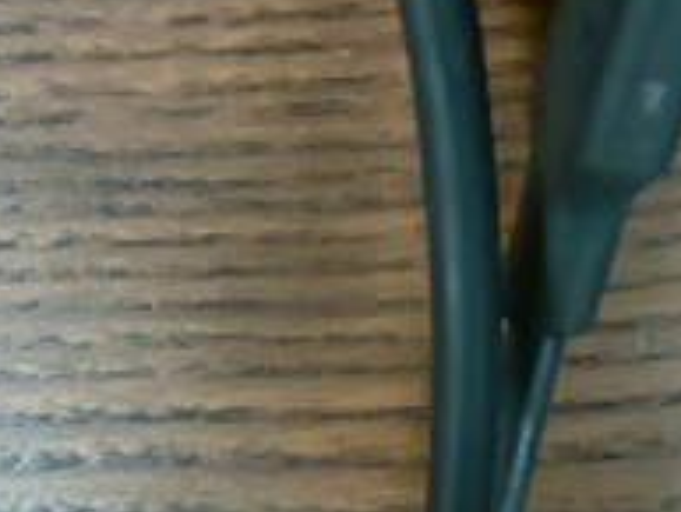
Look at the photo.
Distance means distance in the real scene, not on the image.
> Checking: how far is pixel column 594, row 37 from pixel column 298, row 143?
approx. 20 millimeters
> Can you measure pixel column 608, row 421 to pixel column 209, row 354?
approx. 29 millimeters
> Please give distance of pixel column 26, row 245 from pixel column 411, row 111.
approx. 27 millimeters
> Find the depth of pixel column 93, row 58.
approx. 73 millimeters
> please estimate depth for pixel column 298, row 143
approx. 74 millimeters
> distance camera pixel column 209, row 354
approx. 80 millimeters
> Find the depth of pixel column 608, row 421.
approx. 80 millimeters
